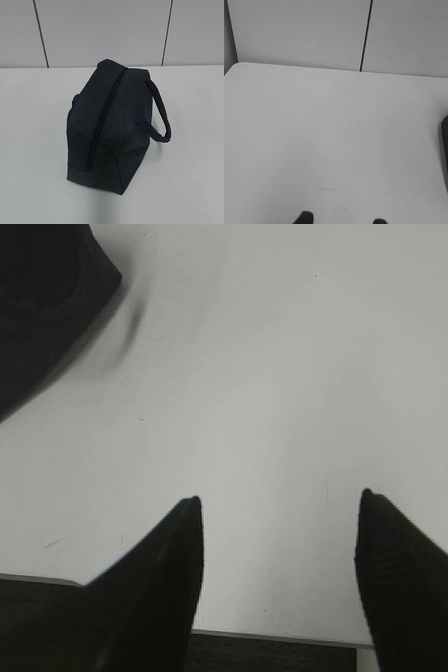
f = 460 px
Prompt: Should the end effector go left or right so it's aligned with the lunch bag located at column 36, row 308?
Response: The answer is left.

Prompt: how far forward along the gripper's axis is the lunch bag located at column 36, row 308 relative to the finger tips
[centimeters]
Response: 27.7 cm along the approach axis.

